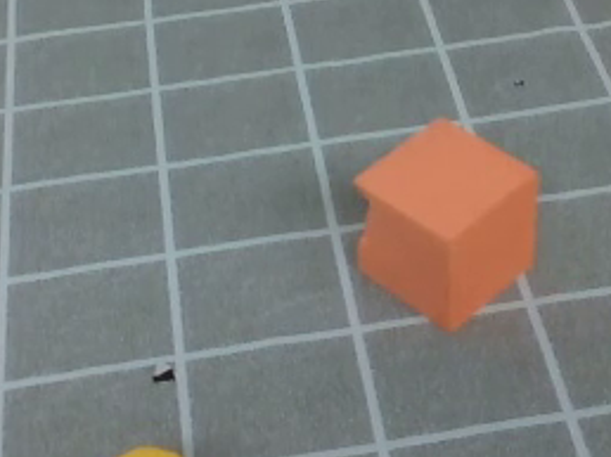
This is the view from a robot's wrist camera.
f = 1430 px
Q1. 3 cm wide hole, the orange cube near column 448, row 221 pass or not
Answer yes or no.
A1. no

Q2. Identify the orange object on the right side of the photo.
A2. It is an orange cube with a notch in one side.

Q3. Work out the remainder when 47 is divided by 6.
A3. The remainder is 5.

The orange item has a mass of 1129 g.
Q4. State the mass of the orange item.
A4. The orange item has a mass of 1129 g.

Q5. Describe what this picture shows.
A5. An orange cube sits on a grey surface marked with pale grid lines, with the edge of a rounded yellow object at the bottom.

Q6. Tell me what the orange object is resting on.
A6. A grey surface with grid lines

